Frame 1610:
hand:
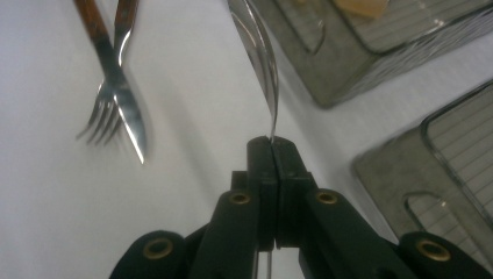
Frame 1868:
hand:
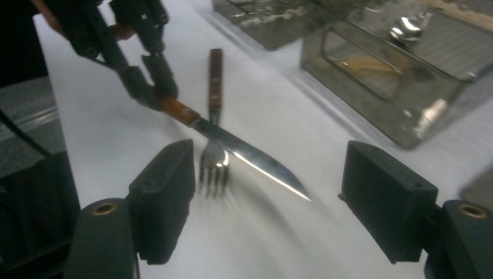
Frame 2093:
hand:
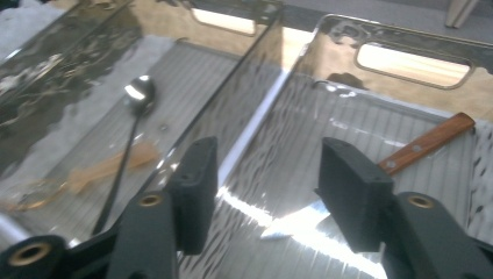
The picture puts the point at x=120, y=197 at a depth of two hundred twenty-three millimetres.
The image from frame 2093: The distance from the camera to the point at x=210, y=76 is two hundred ninety-two millimetres.
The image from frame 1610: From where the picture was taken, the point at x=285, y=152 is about ninety-five millimetres away.
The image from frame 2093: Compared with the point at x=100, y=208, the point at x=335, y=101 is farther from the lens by thirty-six millimetres.
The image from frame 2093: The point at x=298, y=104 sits two hundred thirty-one millimetres from the camera.
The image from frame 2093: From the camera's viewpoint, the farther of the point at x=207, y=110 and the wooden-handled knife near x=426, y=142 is the wooden-handled knife near x=426, y=142.
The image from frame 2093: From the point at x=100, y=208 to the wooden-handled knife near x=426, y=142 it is two hundred eighty-one millimetres.
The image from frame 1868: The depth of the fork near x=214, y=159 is two hundred fifteen millimetres.
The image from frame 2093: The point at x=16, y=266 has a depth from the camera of forty-nine millimetres.
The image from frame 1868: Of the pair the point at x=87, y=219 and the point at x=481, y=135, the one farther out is the point at x=481, y=135.
